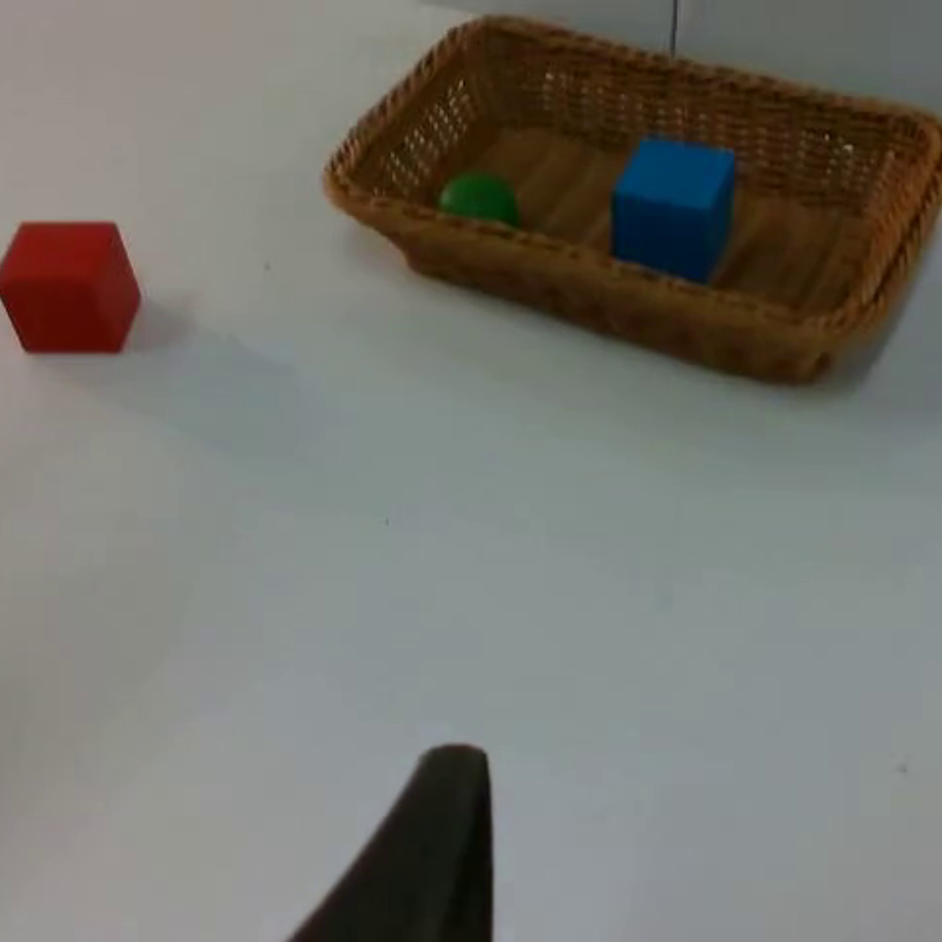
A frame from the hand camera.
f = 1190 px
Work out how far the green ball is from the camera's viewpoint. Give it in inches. about 23.9 in
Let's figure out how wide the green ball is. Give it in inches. about 1.5 in
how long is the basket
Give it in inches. about 11.6 in
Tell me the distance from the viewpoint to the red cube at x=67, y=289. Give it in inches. about 22.8 in
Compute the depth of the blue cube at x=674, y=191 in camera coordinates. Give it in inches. about 22.8 in
